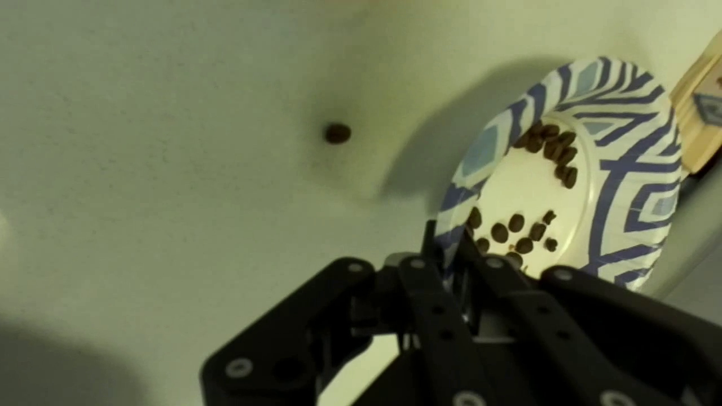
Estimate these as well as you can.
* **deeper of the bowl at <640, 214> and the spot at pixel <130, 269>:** The bowl at <640, 214>
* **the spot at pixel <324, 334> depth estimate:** 10.0 centimeters
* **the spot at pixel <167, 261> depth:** 15.1 centimeters
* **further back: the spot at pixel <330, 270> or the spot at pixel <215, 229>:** The spot at pixel <215, 229>
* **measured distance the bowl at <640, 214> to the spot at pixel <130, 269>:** 21.5 centimeters
